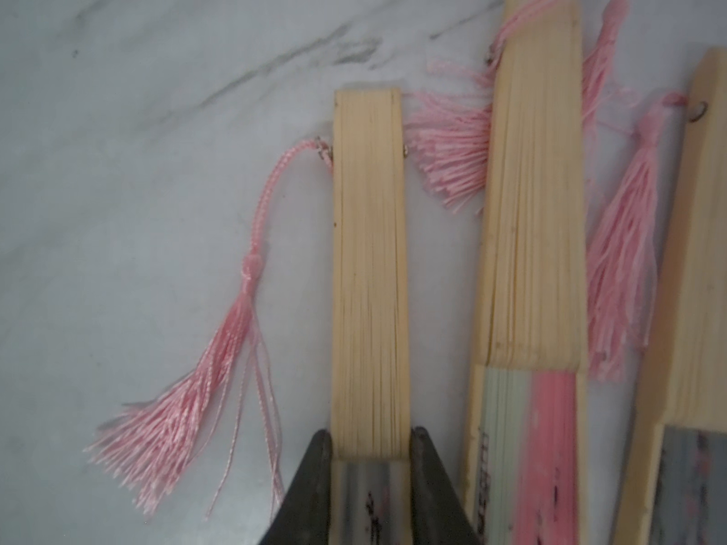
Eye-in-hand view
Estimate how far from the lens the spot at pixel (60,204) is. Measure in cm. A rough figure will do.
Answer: 10 centimeters
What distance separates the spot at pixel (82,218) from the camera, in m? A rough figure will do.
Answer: 0.10 meters
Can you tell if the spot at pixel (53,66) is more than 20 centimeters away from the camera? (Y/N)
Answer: N
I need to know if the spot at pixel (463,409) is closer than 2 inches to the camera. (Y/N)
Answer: N
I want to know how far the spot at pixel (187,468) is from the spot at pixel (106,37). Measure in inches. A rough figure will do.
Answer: 5 inches
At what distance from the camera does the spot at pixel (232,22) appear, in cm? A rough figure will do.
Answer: 10 centimeters
